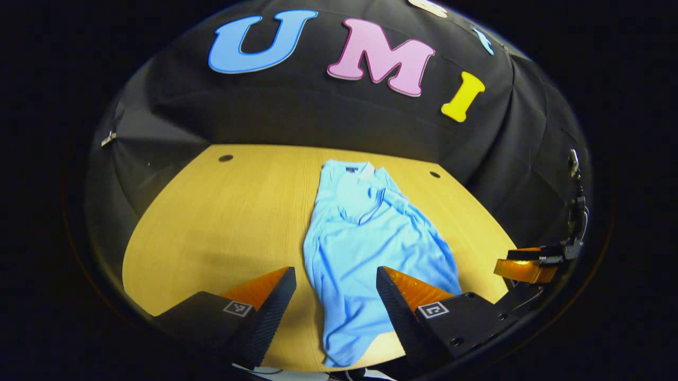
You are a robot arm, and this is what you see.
Out of the spot at pixel (x=287, y=199) and the spot at pixel (x=433, y=273), which is closer in?
the spot at pixel (x=433, y=273)
Could you estimate how far the spot at pixel (x=262, y=74) is from the camera? Answer in inches. No need to be exact.
roughly 13 inches
What's the camera's distance to the spot at pixel (x=342, y=256)? Answer in inches. No need to be exact.
roughly 11 inches
Looking at this photo, is the spot at pixel (x=271, y=199) farther from the camera than the table at (x=222, y=211)? (yes/no)
yes
